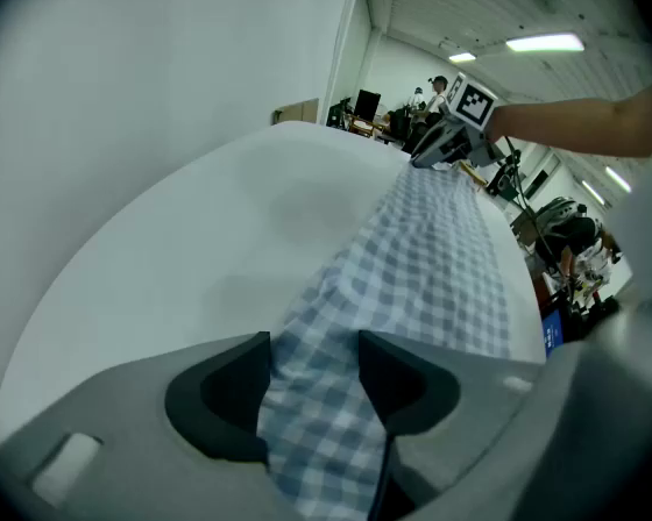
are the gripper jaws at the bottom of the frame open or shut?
open
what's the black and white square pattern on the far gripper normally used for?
visual tracking / pose estimation
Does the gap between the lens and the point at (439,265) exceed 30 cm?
no
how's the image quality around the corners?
The corners are darkened by vignetting from the wide-angle lens.
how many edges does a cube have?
12
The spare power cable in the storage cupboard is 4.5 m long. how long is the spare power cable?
4.5 m
